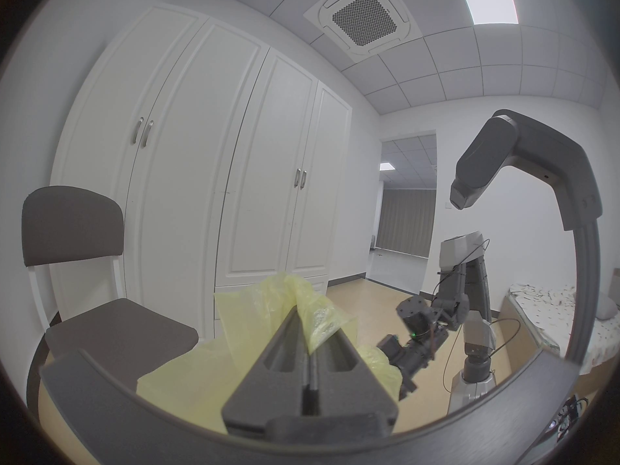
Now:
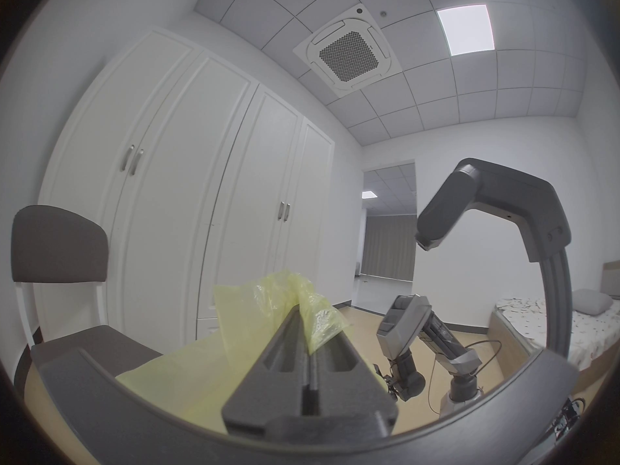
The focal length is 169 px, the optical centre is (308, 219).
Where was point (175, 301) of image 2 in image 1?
[192, 270]
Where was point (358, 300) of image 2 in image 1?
[372, 273]
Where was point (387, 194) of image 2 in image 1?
[405, 167]
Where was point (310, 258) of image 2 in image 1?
[326, 227]
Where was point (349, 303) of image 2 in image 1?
[364, 275]
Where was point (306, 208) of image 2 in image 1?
[323, 176]
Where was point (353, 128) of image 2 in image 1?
[371, 95]
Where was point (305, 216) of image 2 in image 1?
[322, 184]
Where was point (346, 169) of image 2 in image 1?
[363, 138]
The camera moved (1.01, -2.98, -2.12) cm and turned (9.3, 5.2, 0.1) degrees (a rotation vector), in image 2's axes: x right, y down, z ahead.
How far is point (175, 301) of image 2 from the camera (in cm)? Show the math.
Same point in image 1: (192, 270)
Lens distortion: too large to triangulate
Depth by eye ≈ 55.8 cm
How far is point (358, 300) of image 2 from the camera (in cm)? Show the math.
Same point in image 1: (372, 273)
Lens distortion: too large to triangulate
Depth by eye ≈ 297.0 cm
